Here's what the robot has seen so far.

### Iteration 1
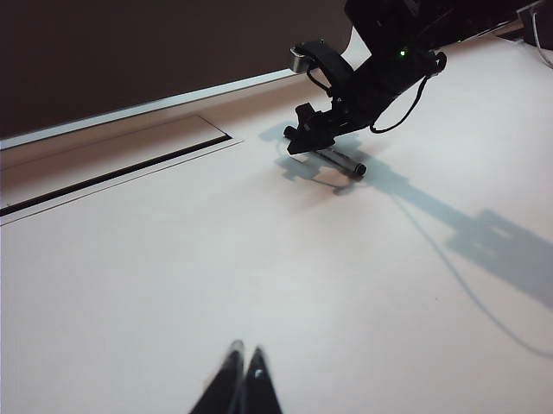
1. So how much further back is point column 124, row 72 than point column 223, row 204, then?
Approximately 90mm
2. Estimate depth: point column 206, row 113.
Approximately 634mm
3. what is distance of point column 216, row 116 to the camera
Approximately 628mm

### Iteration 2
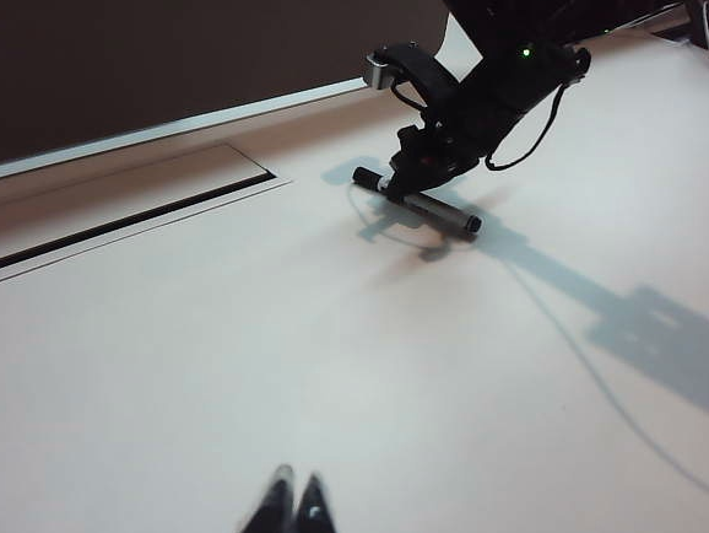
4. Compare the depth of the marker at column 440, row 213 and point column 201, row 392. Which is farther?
The marker at column 440, row 213
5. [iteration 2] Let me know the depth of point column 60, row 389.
Approximately 343mm
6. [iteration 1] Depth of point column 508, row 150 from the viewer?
Approximately 601mm
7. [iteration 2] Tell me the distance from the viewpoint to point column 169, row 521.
Approximately 283mm
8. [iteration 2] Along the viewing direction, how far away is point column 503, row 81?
Approximately 415mm
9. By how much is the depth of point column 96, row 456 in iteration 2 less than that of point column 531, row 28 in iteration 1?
750mm
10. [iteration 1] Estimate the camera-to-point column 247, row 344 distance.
Approximately 313mm
